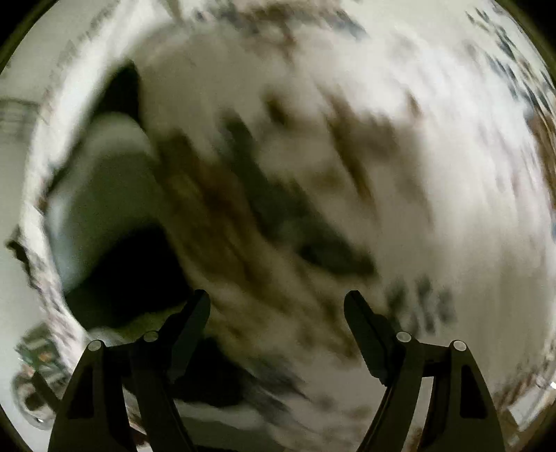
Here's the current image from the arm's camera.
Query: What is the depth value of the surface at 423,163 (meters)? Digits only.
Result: 0.123
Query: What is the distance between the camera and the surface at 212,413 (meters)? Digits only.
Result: 0.195
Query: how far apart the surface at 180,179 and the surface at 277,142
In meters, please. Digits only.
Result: 0.091
